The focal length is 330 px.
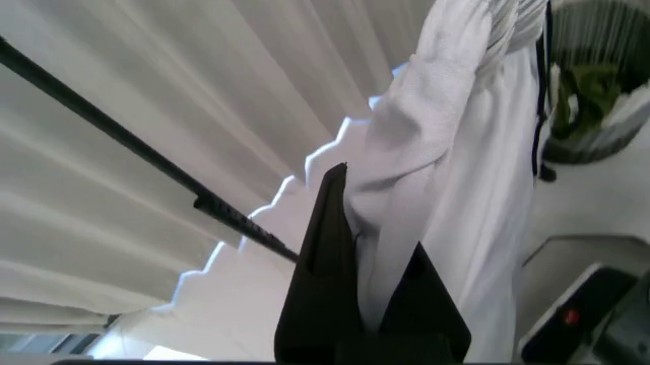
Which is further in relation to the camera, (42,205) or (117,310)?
(117,310)

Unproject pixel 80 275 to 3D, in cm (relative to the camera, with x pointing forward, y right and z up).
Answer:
(117.1, -87.2, -32.5)

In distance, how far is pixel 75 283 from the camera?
118.3cm

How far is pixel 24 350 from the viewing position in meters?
1.321

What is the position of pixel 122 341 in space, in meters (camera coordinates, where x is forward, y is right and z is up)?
(1.466, -0.903, -0.704)

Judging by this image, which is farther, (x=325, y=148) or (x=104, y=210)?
(x=325, y=148)

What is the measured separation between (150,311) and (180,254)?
0.338 meters

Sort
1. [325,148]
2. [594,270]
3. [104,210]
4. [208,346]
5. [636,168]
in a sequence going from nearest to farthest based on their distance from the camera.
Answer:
[594,270]
[636,168]
[104,210]
[208,346]
[325,148]

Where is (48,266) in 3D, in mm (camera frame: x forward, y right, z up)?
(1089, -920, -272)

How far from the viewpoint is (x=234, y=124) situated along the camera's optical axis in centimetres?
118.1

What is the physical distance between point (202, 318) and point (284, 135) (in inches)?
32.72

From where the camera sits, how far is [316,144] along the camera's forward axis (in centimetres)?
148.5

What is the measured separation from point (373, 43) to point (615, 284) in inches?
41.71

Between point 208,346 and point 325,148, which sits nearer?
point 208,346

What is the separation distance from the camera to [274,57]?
112.7cm

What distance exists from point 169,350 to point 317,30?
4.531 ft

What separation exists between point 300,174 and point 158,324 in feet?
2.962

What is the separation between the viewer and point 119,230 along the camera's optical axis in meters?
1.180

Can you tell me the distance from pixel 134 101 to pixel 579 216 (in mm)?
1362

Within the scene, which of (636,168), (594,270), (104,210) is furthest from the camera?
(104,210)

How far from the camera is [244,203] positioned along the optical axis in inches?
56.60

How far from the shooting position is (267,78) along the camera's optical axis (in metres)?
1.165

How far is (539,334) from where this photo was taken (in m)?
0.671
